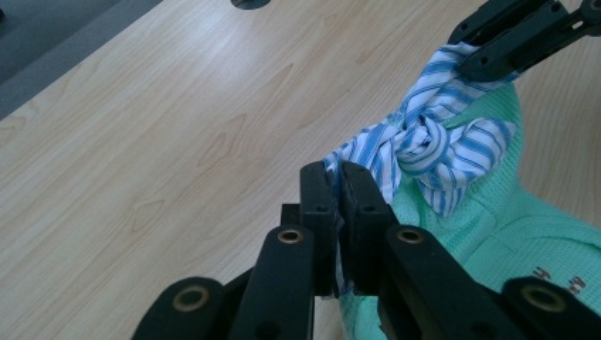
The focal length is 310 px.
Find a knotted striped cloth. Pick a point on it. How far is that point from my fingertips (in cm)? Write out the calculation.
Where the fingertips would meet: pixel (326, 190), depth ~ 11.4 cm
Knotted striped cloth: pixel (445, 157), depth ~ 13.7 cm
Ahead = object depth - fingertip depth = 13.7 - 11.4 = 2.3 cm
Right of the fingertips ~ 5.5 cm
Down from the fingertips ~ -1.3 cm
Straight-line distance = sqrt(ahead**2 + right**2 + down**2) = sqrt(2.3**2 + 5.5**2 + (-1.3)**2) = 6.1 cm
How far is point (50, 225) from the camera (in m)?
0.233
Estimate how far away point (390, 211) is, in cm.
7.5
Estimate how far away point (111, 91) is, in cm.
29.1
